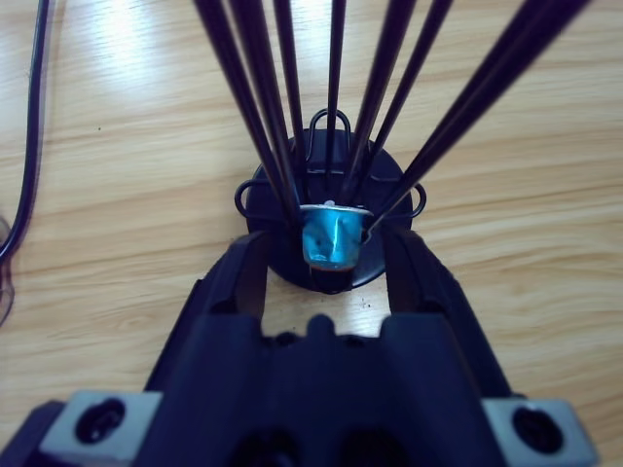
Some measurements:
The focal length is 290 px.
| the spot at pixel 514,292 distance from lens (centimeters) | 19.5 |
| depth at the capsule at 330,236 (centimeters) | 12.3 |
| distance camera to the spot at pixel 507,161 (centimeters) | 20.8 |
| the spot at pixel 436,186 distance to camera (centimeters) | 20.4 |
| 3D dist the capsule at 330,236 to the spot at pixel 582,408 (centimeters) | 21.2 |
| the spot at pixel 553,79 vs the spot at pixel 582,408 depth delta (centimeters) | 3.3 |
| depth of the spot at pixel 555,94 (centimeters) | 21.6 |
